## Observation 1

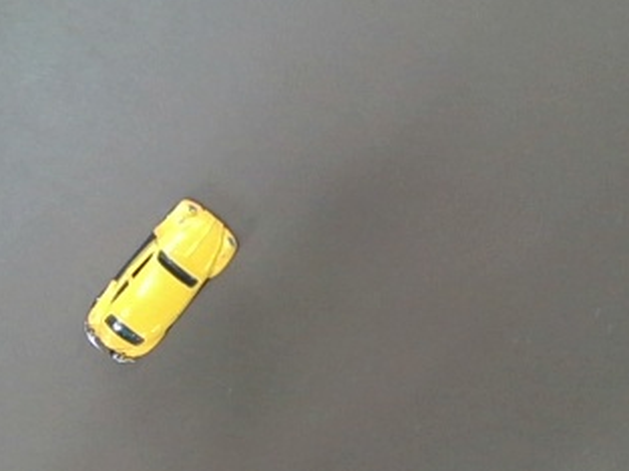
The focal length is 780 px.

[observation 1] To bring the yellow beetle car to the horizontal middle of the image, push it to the right.
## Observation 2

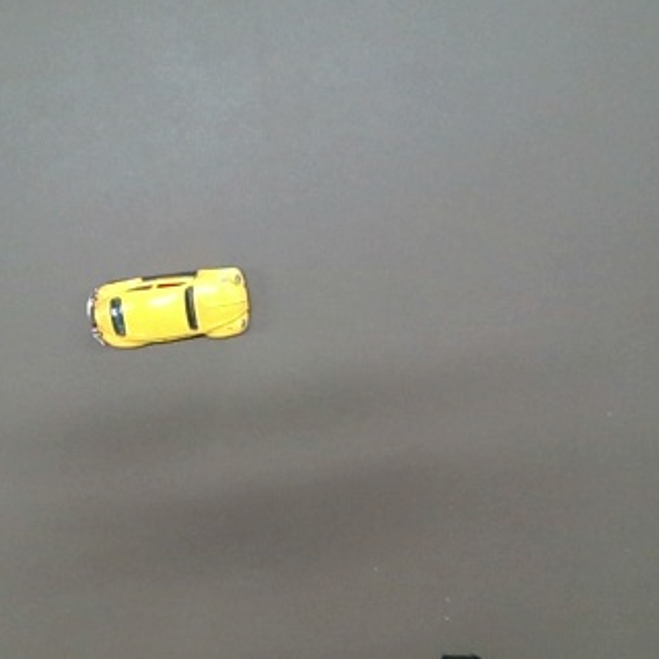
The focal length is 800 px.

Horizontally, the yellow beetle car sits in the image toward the left.
